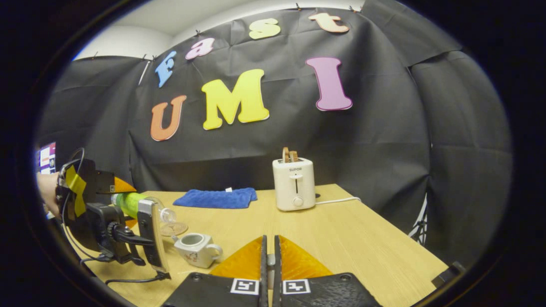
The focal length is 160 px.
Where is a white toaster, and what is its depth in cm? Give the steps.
Pixel: (294, 184)
Edge pixels: (274, 185), (314, 182)
Span in the image = sqrt((314 - 274)^2 + (185 - 182)^2) = 40 px
Physical span: about 12.0 cm
Distance from the camera = focal length * physical span / span in the image = 160 * 12.0 / 40 = 48.0 cm
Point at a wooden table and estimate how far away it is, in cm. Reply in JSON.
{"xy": [351, 242], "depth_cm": 27.8}
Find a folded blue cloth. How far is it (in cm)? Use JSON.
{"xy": [217, 198], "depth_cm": 65.1}
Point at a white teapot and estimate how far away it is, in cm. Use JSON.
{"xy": [194, 247], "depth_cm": 22.7}
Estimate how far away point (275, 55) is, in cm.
61.9
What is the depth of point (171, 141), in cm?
84.5
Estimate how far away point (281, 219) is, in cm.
44.9
